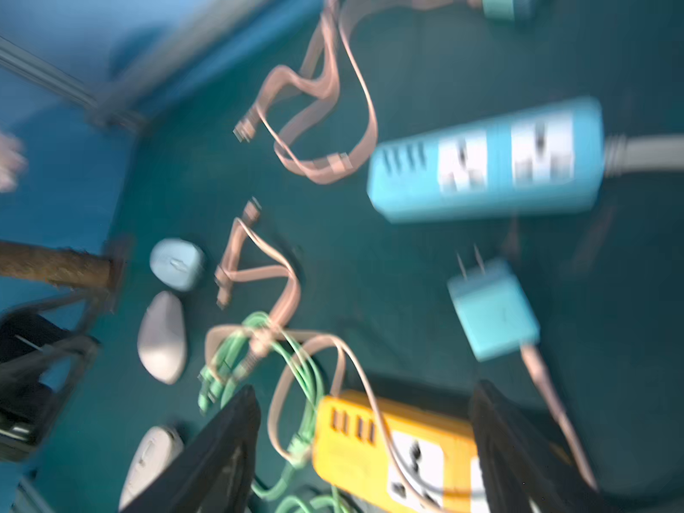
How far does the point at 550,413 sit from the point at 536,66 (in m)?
0.244

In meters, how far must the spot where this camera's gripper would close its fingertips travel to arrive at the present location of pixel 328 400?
0.146

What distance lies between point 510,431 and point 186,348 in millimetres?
421

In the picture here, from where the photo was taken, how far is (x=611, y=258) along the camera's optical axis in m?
0.172

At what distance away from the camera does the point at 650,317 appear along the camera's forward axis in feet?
0.515

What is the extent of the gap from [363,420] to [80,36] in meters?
0.802

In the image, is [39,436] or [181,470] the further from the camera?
[39,436]

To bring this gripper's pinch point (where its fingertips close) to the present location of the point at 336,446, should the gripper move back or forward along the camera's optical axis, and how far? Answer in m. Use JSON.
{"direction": "forward", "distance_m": 0.120}

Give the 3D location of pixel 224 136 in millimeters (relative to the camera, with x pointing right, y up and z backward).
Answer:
(-200, 193, -495)

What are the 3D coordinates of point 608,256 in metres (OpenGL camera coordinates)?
(0.169, 0.000, -0.173)

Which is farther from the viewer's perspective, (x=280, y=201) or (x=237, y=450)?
(x=280, y=201)

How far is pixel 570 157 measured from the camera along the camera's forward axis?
6.63 inches

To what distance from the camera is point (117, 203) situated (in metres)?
0.719

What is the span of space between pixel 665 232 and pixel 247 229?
387 mm

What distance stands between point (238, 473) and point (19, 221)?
0.809m

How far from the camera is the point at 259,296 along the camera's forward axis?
349 millimetres

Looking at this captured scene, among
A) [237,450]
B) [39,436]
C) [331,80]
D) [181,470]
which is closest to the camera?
[181,470]

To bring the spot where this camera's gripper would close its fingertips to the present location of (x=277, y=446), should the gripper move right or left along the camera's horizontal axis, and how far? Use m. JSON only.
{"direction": "left", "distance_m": 0.066}

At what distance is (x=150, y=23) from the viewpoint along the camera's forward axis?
518 mm

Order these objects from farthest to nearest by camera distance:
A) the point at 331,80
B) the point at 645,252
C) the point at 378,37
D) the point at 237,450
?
the point at 331,80, the point at 378,37, the point at 645,252, the point at 237,450

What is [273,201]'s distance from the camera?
14.85 inches

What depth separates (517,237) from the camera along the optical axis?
0.672ft

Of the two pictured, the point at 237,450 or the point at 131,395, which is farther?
the point at 131,395

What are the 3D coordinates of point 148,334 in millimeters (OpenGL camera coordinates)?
(-259, -96, -408)

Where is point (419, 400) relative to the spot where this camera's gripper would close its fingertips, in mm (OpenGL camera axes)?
(53, -56, -123)

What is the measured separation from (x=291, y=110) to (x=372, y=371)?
337 millimetres

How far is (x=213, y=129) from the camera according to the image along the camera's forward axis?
52.2 cm
